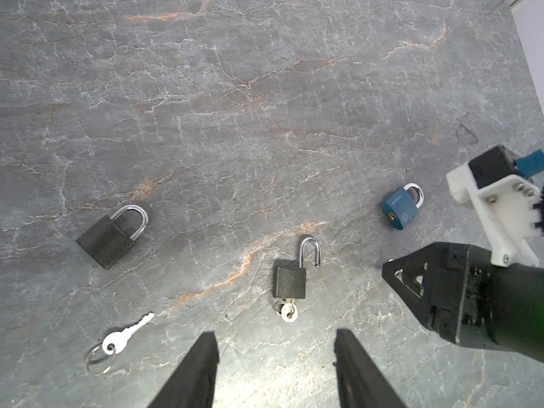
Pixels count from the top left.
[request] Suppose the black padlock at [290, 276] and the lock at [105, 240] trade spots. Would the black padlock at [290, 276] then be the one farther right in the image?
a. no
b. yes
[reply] a
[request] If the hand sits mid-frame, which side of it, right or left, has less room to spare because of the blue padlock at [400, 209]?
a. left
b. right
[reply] b
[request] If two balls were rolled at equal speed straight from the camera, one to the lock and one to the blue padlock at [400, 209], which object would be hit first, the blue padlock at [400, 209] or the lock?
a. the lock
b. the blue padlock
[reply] a
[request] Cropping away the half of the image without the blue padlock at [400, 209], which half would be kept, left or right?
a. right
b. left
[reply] a
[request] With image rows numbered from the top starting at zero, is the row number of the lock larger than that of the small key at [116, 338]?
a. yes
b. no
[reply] b
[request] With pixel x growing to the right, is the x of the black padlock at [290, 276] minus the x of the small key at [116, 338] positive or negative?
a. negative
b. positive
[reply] b
